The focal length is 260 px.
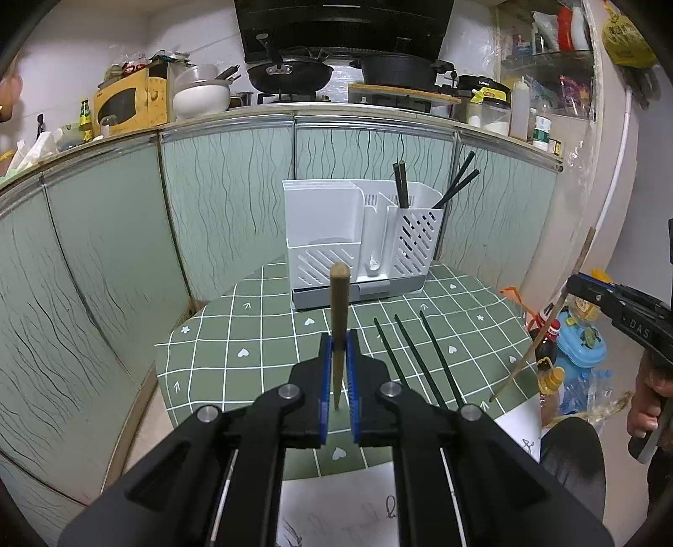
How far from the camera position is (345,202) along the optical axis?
1.131ft

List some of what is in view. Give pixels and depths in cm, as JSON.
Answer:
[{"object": "green tablecloth", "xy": [269, 336], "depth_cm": 35.4}, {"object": "white utensil rack", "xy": [361, 240], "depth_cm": 37.1}]

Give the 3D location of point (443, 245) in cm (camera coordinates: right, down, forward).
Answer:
(34.0, -10.4, 76.9)

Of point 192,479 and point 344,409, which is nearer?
point 192,479

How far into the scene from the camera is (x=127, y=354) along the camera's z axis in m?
0.54

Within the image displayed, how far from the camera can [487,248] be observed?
0.77 m

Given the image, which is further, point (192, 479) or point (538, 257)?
point (538, 257)

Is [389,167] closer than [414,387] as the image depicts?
No

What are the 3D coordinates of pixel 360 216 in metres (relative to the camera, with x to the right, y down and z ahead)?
(0.034, -0.086, 0.350)

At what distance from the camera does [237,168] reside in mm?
662

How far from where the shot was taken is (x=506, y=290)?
77.9cm

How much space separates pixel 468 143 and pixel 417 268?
458 millimetres

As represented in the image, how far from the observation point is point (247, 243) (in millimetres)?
800

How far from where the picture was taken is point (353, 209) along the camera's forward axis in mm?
350

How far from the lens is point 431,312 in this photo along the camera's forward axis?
411mm

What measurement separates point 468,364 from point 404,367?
0.10 m

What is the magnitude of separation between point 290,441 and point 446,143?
75.9 cm

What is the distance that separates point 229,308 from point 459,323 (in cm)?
37.6
